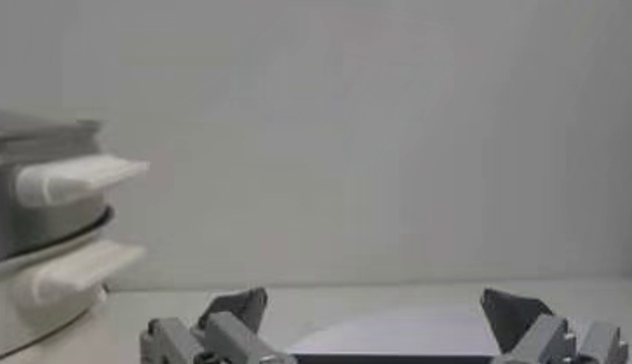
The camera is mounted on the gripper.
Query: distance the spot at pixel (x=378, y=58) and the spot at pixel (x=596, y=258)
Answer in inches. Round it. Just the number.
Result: 14
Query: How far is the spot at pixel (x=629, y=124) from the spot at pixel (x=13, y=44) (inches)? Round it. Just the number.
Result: 29
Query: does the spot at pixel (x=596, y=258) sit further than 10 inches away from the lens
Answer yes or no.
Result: Yes.
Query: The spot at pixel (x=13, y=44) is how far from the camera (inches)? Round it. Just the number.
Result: 28
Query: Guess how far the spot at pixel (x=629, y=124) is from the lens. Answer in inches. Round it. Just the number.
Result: 25
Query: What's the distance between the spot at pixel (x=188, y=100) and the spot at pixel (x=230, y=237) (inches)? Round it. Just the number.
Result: 7
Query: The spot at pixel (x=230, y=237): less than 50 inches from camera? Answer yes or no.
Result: Yes.
